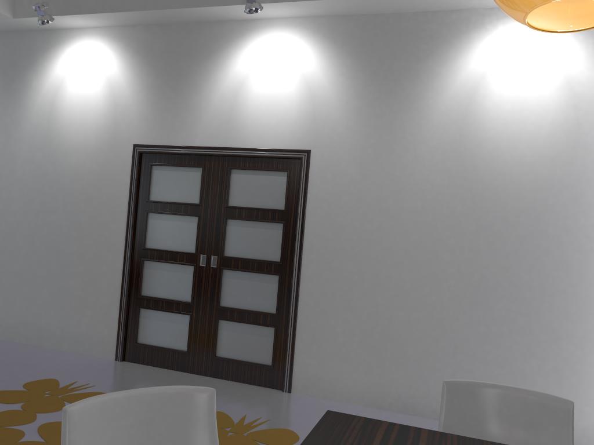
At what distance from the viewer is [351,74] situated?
4.27m

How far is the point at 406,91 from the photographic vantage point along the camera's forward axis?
162 inches

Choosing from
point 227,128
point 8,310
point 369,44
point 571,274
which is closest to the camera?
point 571,274

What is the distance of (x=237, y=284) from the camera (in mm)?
4558

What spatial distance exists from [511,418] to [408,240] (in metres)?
2.07

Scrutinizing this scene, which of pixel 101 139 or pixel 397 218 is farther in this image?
pixel 101 139

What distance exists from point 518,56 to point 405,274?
1.87m

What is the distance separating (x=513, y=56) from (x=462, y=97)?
0.46m

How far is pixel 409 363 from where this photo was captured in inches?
159

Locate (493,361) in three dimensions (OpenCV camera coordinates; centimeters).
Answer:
(148, 104, 386)

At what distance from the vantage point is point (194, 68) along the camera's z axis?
472 centimetres

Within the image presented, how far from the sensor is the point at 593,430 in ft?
12.0

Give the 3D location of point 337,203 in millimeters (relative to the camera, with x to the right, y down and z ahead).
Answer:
(339, -161, 4265)

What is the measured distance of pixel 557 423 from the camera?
204 cm

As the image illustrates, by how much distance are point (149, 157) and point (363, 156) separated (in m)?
2.05

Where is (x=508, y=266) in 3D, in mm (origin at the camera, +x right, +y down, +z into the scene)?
(1583, 328, 3851)

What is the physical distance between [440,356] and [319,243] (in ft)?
4.28

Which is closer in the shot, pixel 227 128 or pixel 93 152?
pixel 227 128

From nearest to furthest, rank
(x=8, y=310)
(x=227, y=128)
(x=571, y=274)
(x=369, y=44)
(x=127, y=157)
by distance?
(x=571, y=274) < (x=369, y=44) < (x=227, y=128) < (x=127, y=157) < (x=8, y=310)

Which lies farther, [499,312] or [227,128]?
[227,128]

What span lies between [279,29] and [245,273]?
2153 mm

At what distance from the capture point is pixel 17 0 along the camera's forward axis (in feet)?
16.4

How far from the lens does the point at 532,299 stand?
3.79 m
